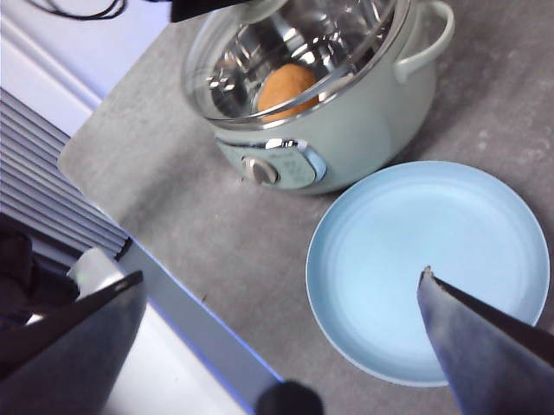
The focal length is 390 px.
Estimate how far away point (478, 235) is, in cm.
34.3
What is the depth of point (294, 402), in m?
0.109
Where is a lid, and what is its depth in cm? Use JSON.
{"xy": [264, 58], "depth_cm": 47.9}
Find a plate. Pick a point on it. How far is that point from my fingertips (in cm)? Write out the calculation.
Where the fingertips would meet: pixel (283, 281), depth ≈ 13.4 cm
Plate: pixel (443, 215), depth ≈ 36.5 cm
Ahead = object depth − fingertip depth = 36.5 − 13.4 = 23.1 cm
Right of the fingertips ≈ 14.9 cm
Down from the fingertips ≈ -1.7 cm
Total distance = √(ahead² + right² + down²) = √(23.1² + 14.9² + (-1.7)²) = 27.5 cm
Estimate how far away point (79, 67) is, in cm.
138.0
